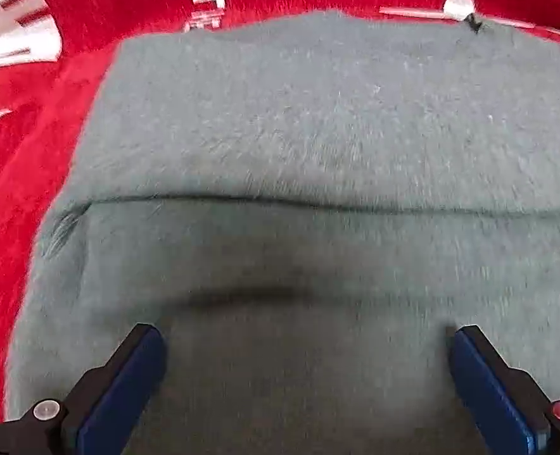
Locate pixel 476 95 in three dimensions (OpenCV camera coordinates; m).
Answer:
(0.101, -0.069, 0.176)

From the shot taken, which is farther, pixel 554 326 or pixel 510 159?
pixel 510 159

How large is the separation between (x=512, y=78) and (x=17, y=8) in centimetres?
47.4

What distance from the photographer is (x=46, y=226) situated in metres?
0.134

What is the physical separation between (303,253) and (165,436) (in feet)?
0.241

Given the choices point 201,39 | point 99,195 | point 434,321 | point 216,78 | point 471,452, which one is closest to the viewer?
point 471,452

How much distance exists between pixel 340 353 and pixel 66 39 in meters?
0.434

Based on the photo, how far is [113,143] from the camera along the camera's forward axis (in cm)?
15.8

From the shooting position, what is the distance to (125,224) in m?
0.132

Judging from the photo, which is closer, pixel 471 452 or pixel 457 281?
pixel 471 452

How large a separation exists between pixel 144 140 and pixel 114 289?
0.066 meters

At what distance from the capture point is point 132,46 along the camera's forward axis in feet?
0.757

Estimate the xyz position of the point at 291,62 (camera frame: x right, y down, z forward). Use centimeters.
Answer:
(0.6, -9.9, 22.0)

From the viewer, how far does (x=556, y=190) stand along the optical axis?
129 mm

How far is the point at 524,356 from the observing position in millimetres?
104

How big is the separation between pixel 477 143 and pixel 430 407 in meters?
0.110

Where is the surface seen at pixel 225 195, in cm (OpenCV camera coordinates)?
(-1.9, -1.1, 13.4)

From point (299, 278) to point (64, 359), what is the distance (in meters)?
0.085

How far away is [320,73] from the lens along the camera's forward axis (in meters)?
0.206

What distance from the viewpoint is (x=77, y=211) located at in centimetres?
13.5

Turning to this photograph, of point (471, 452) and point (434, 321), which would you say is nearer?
point (471, 452)

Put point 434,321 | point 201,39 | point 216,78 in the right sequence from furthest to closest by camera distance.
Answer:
point 201,39, point 216,78, point 434,321

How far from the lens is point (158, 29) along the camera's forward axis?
32.7 centimetres
